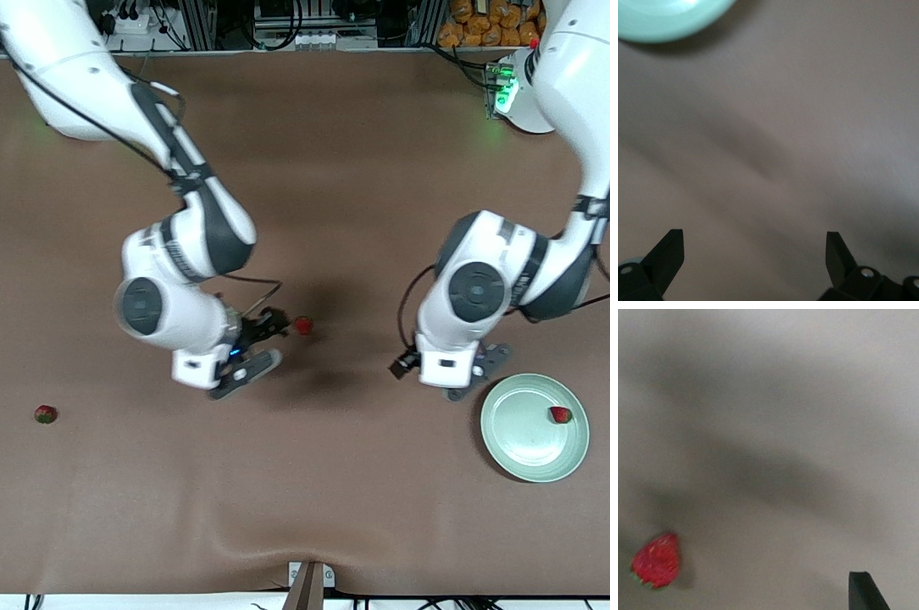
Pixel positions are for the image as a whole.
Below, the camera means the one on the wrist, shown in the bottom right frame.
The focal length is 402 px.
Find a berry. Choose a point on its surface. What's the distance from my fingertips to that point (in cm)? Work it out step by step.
Where the fingertips would meet: pixel (731, 580), depth ≈ 16.4 cm
Berry: pixel (657, 558), depth ≈ 27.1 cm
Forward = object depth - fingertip depth = 27.1 - 16.4 = 10.7 cm
Right of the fingertips ≈ -5.7 cm
Down from the fingertips ≈ 2.4 cm
Total distance = sqrt(forward^2 + right^2 + down^2) = sqrt(10.7^2 + (-5.7)^2 + 2.4^2) = 12.4 cm
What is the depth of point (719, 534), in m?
0.268
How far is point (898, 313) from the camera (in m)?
0.221
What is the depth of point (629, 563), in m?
0.295
